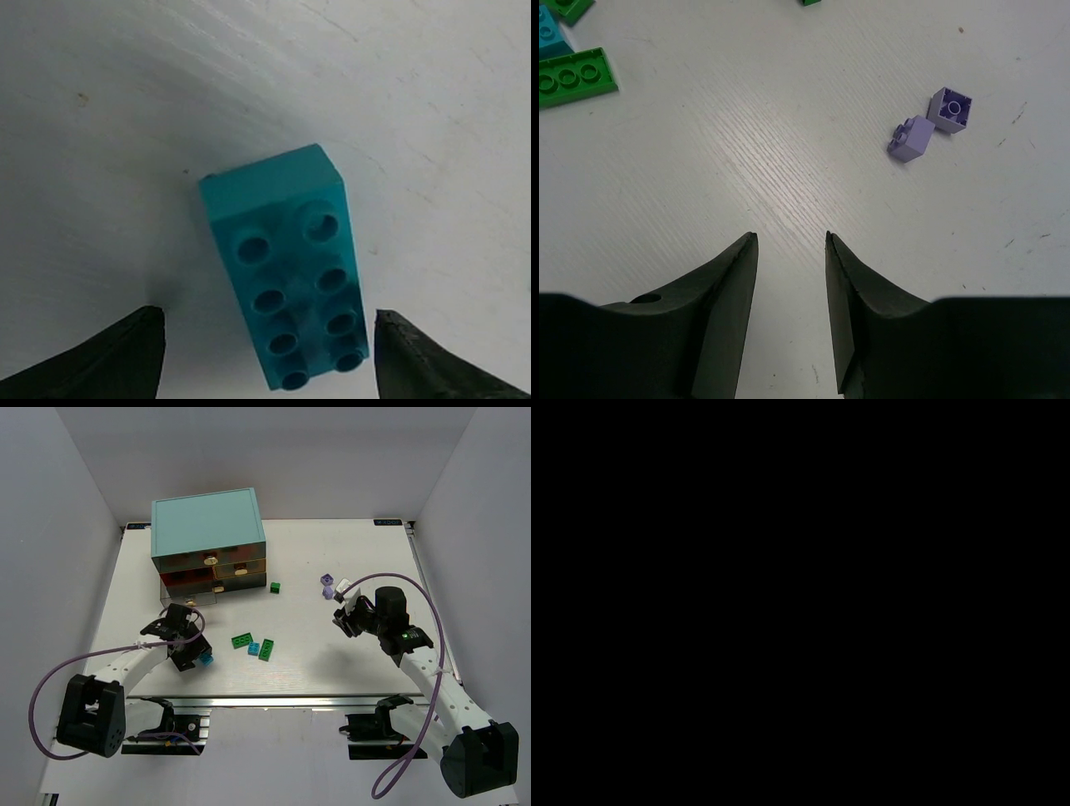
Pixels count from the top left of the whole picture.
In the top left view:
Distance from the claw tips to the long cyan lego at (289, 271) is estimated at 29 mm.
